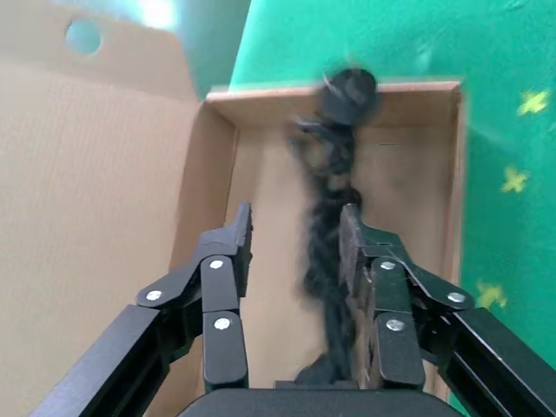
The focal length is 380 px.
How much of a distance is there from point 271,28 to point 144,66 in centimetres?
11.6

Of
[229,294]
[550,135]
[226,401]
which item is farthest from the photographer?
[550,135]

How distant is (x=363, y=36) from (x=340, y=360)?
22.9 centimetres

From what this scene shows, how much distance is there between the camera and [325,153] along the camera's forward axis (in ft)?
0.749

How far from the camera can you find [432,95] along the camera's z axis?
0.695ft

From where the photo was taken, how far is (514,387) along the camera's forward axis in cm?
8.0

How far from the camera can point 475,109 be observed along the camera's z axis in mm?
243

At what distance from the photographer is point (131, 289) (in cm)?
23.9

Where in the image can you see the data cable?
[330, 253]

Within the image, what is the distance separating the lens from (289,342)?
9.93 inches

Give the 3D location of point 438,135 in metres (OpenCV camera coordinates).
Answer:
(0.101, -0.046, 0.239)

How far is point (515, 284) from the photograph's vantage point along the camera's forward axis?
21.4 centimetres

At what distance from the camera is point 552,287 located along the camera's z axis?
20.7 cm

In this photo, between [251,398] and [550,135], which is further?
[550,135]

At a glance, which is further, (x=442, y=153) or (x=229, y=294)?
(x=442, y=153)

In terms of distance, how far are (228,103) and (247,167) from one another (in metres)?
0.051

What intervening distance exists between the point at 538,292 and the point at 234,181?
0.208 meters

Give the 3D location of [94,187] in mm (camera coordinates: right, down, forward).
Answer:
(-121, -14, 247)
